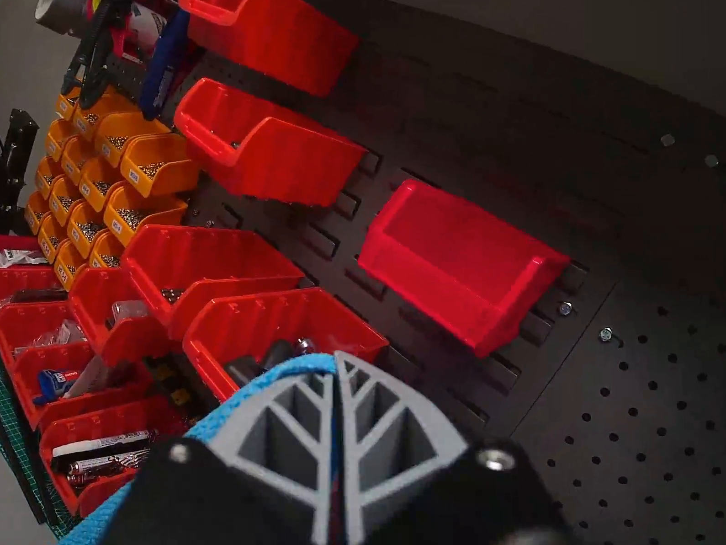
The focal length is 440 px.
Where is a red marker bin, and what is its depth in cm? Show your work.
Position in the image: (292, 160)
Endpoints: (174, 117), (344, 184)
Size in pixels = √((344 − 174)² + (184 − 117)²) = 183 px
Actual size ≈ 17.3 cm
Depth = focal length × actual size / size in pixels = 440 × 17.3 / 183 = 41.6 cm
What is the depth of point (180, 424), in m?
0.561
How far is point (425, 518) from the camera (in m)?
0.064
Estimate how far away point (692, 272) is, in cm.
29.5
